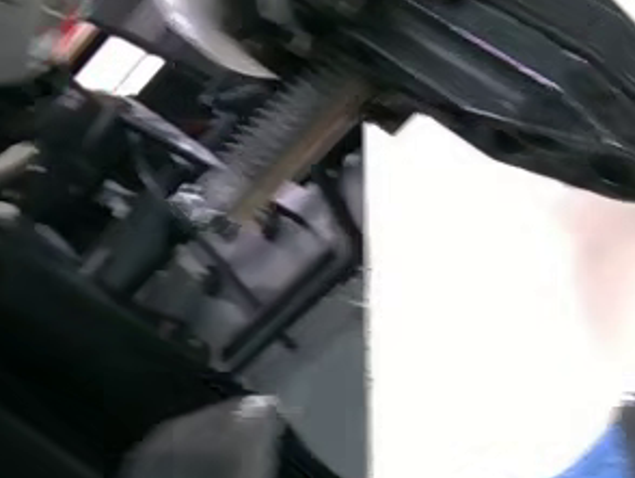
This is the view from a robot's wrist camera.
- What is the depth value of the surface at [18, 141]?
- 29.7 centimetres
- Which of the two, the surface at [618, 260] or the surface at [443, 334], is further from the camera?
- The surface at [443, 334]
- distance camera the surface at [616, 293]
- 20.9 centimetres
